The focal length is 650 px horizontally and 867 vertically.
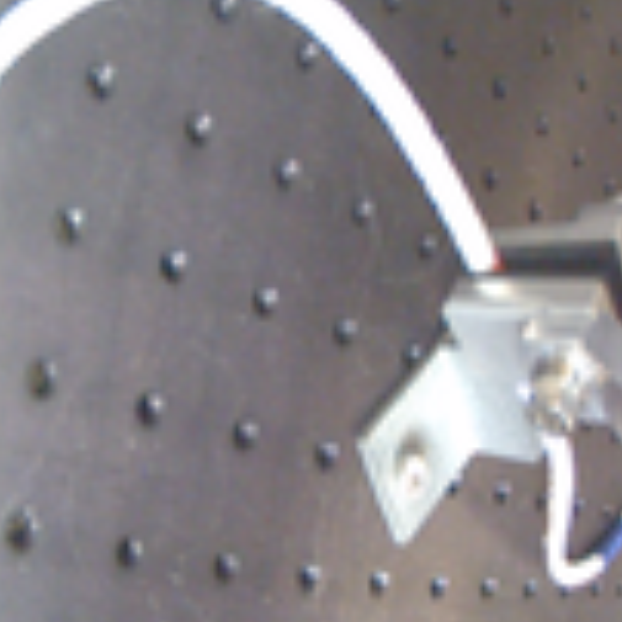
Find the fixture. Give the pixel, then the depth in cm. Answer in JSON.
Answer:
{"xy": [458, 403], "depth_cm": 19.1}

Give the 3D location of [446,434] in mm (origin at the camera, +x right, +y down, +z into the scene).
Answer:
(40, 28, 188)

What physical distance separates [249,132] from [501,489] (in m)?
0.125

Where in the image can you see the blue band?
(612, 545)

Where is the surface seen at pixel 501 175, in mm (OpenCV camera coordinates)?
(64, -34, 207)

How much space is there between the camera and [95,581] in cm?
13.2

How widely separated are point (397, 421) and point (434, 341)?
0.077ft

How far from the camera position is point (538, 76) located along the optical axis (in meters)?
0.221

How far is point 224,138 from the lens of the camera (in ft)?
0.492

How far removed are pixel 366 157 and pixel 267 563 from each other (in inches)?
3.34

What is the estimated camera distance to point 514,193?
8.31 inches

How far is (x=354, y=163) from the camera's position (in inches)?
6.77

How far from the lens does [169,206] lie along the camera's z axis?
14.2 cm

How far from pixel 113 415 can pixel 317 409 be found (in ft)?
0.176

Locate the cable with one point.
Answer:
(317,9)

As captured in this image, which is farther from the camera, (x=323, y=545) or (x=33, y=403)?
(x=323, y=545)

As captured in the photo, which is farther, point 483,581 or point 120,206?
point 483,581

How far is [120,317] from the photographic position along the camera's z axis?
13.6 centimetres

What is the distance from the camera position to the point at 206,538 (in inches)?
5.79

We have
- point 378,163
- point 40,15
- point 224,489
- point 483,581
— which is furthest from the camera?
point 483,581
